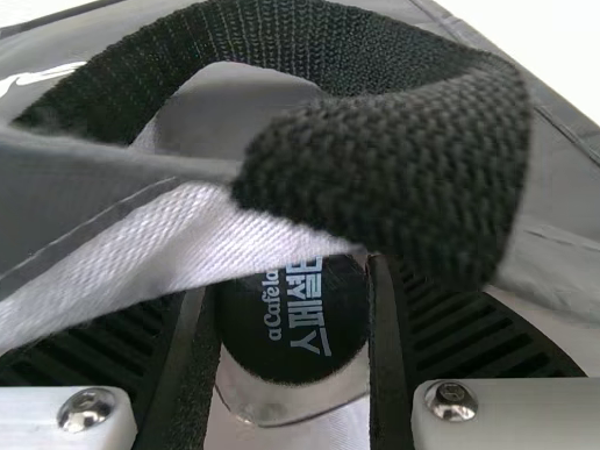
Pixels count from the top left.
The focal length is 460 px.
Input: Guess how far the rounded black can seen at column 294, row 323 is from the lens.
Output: about 10.9 cm
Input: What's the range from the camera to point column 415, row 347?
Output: about 8.1 cm
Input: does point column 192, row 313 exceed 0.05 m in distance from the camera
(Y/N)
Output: Y
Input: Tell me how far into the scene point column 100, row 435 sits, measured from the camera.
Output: about 6.1 cm
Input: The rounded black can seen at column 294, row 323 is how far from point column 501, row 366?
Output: about 4.9 cm
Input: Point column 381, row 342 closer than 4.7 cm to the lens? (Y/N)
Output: N
